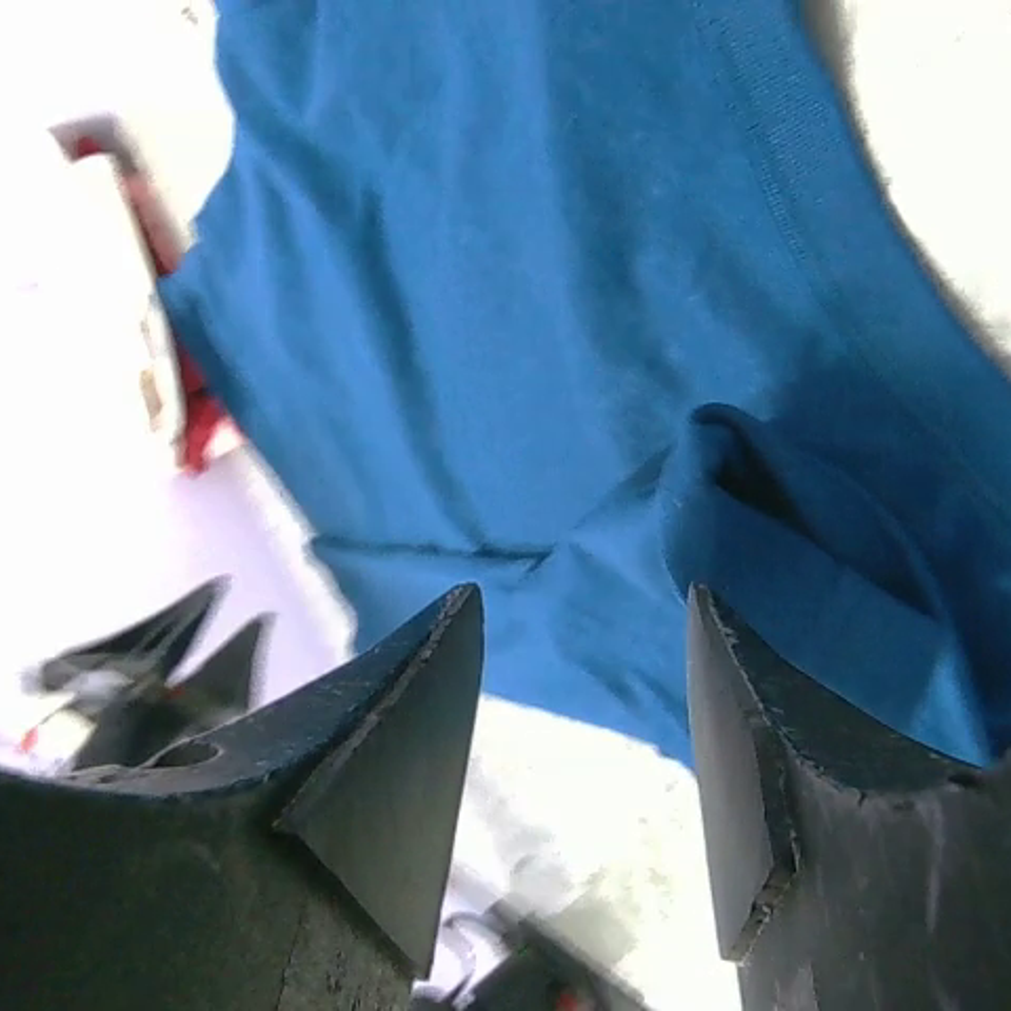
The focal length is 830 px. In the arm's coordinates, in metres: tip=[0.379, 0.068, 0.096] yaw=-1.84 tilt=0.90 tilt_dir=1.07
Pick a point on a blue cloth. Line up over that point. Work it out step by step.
Blue cloth: pixel (554, 293)
Going straight down, the gripper lands at: (810, 472)
Error right in the picture ≈ -0.109 m
Error up in the picture ≈ -0.002 m
Picture right, in the arm's axes = (cos(yaw), sin(yaw)) = (cos(-1.84), sin(-1.84)) = (-0.266, -0.964)
Picture up, in the arm's axes = (-sin(yaw), cos(yaw)) = (0.964, -0.266)
Move = error right · picture right + error up · picture up = -0.109 · (-0.266, -0.964) + (-0.002) · (0.964, -0.266) = (0.027, 0.106) m
Target = tip + move = (0.379, 0.068) + (0.027, 0.106) = (0.406, 0.174) m
Distance to move = √(0.027² + 0.106²) = 0.109 m
Lined up already (within 0.02 m)? 0.109 ≥ 0.02, so no
